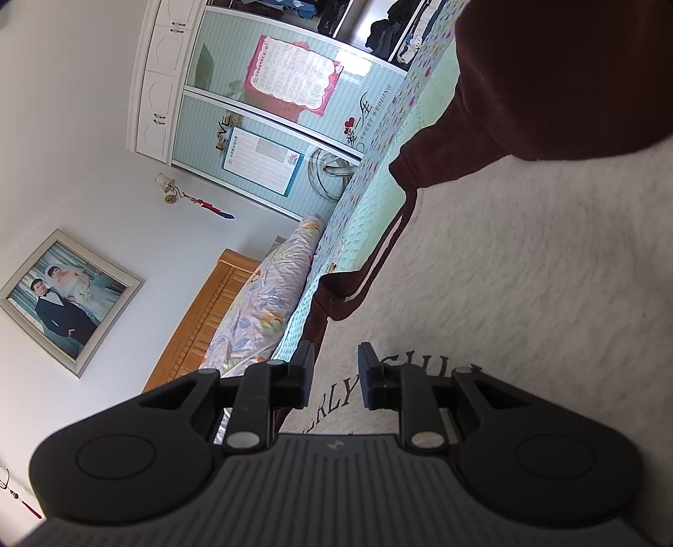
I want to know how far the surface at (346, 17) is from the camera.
1.58m
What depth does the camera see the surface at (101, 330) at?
1.43m
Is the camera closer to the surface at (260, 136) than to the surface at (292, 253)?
no
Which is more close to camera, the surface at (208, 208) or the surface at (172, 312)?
the surface at (172, 312)
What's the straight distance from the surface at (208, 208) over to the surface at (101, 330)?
1.30m
